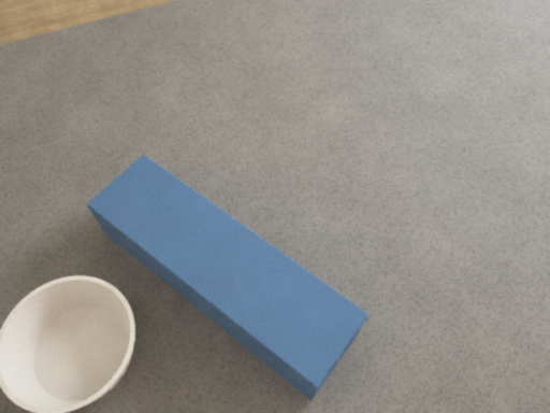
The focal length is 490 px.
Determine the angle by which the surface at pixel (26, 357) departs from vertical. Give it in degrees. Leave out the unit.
18
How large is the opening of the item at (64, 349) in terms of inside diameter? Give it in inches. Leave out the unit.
4
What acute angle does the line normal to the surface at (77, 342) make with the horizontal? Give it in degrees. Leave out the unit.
90
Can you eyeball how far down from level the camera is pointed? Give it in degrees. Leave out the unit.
60
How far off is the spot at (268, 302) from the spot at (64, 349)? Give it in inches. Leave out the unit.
7
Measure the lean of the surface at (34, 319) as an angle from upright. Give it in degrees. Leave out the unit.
18
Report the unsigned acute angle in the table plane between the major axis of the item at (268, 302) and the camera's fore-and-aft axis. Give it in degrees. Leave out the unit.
52
